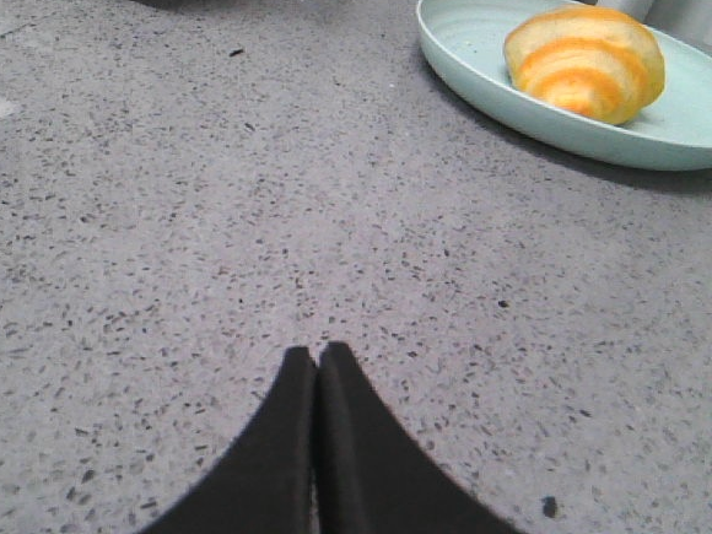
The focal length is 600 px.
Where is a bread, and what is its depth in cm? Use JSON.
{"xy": [587, 64], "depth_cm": 30.2}
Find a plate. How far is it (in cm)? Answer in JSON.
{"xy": [480, 49], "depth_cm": 39.3}
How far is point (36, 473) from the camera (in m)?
0.133
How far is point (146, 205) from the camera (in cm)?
20.9
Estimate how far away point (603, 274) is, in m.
0.233
